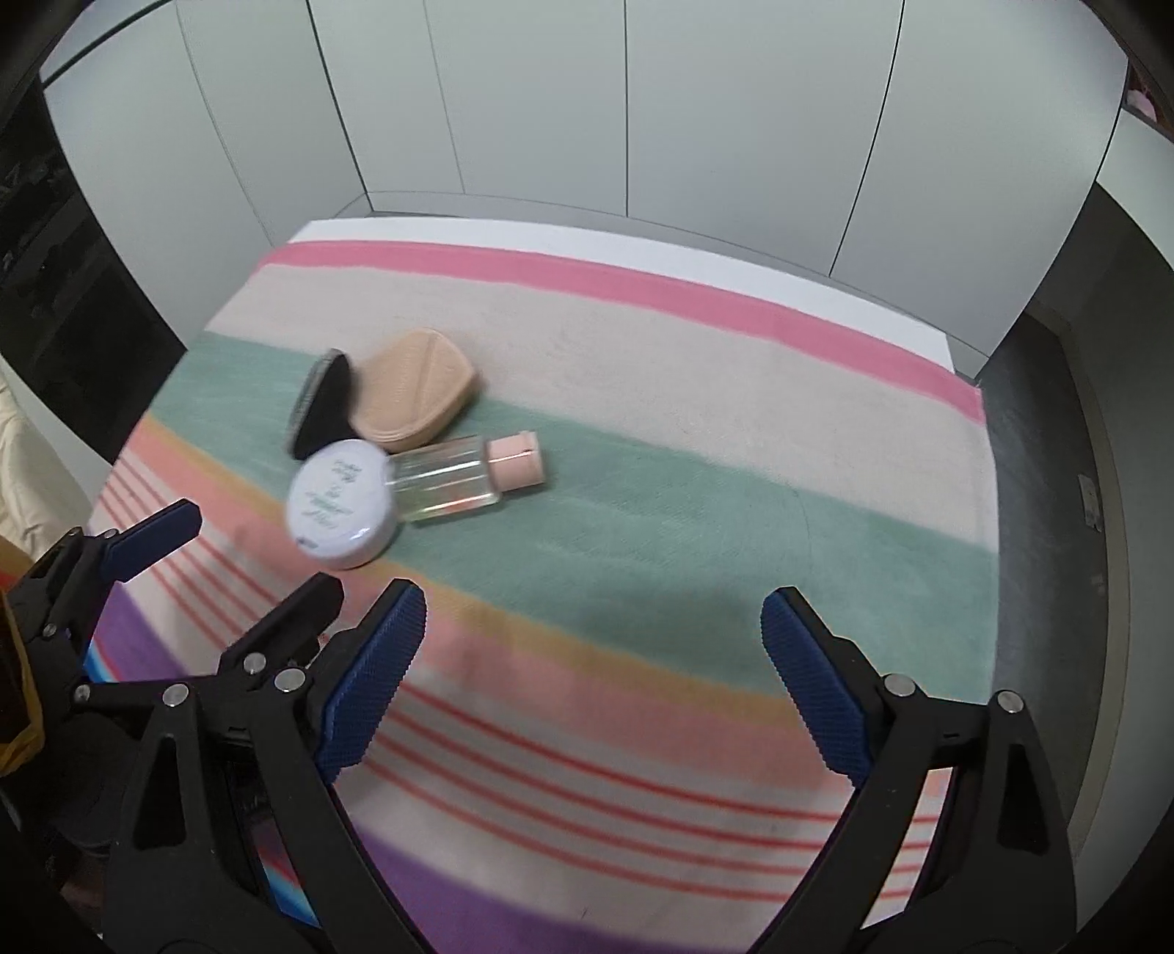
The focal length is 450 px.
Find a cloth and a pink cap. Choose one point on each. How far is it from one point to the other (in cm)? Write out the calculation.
Cloth: pixel (593, 763), depth ≈ 12.8 cm
Pink cap: pixel (515, 459), depth ≈ 16.2 cm
Difference across the image ≈ 10.7 cm
Depth difference = 16.2 - 12.8 = 3.4 cm
Straight-line distance = √(difference across the image² + depth difference²) = √(10.7² + 3.4²) = 11.2 cm
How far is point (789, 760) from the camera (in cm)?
12.2
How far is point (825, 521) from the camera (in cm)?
16.6
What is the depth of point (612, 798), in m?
0.121
